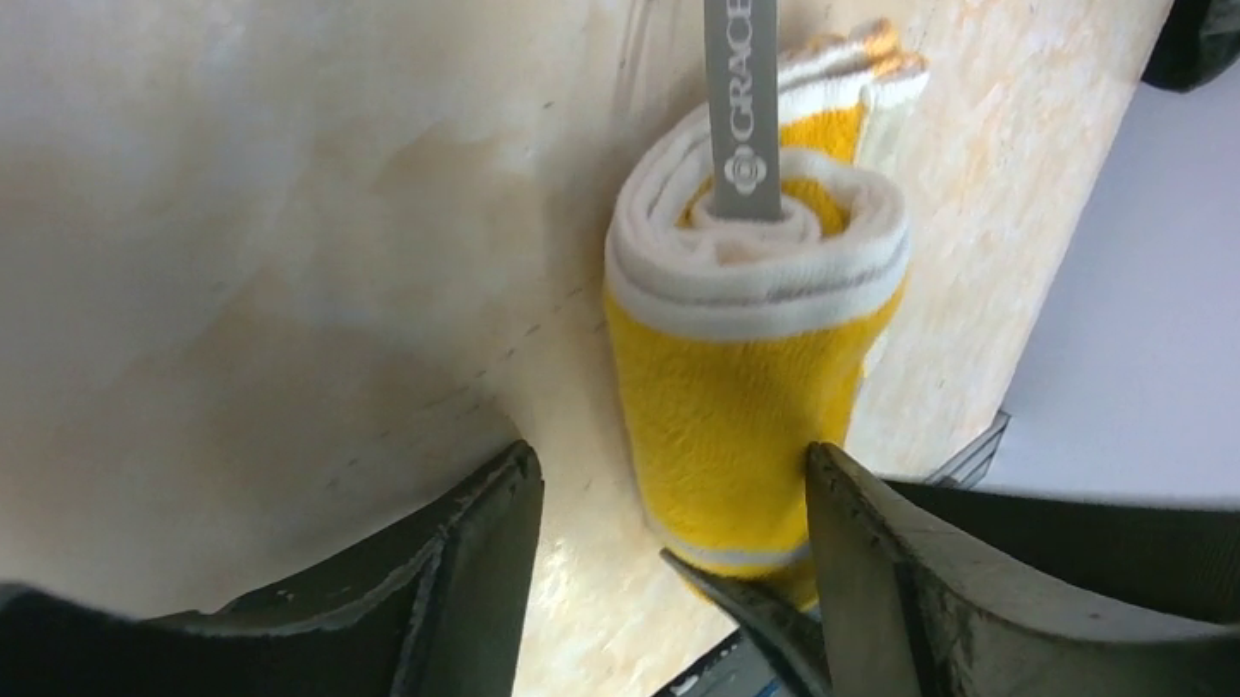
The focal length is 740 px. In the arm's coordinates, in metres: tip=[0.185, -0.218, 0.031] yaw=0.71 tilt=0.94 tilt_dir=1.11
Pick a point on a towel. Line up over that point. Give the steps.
Towel: pixel (751, 304)
Going straight down, the gripper lands at: (651, 450)
Gap right in the image ≈ 0.003 m
Gap up in the image ≈ 0.039 m
Image right, in the arm's axes = (cos(yaw), sin(yaw)) = (cos(0.71), sin(0.71)) = (0.758, 0.652)
Image up, in the arm's axes = (-sin(yaw), cos(yaw)) = (-0.652, 0.758)
Move = gap right * image right + gap up * image up = 0.003 * (0.758, 0.652) + 0.039 * (-0.652, 0.758) = (-0.023, 0.032) m
Target = tip + move = (0.185, -0.218) + (-0.023, 0.032) = (0.162, -0.186) m
Length of the move = sqrt((-0.023)^2 + 0.032^2) = 0.039 m
Already lined up (within 0.02 m)? 0.039 >= 0.02, so no
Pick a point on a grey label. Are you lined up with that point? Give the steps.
Grey label: pixel (725, 38)
Going straight down, the gripper lands at: (651, 450)
Gap right in the image ≈ 0.014 m
Gap up in the image ≈ 0.076 m
Image right, in the arm's axes = (cos(yaw), sin(yaw)) = (cos(0.71), sin(0.71)) = (0.758, 0.652)
Image up, in the arm's axes = (-sin(yaw), cos(yaw)) = (-0.652, 0.758)
Move = gap right * image right + gap up * image up = 0.014 * (0.758, 0.652) + 0.076 * (-0.652, 0.758) = (-0.039, 0.067) m
Target = tip + move = (0.185, -0.218) + (-0.039, 0.067) = (0.146, -0.151) m
Length of the move = sqrt((-0.039)^2 + 0.067^2) = 0.078 m
Lined up (within 0.02 m)? 0.078 >= 0.02, so no
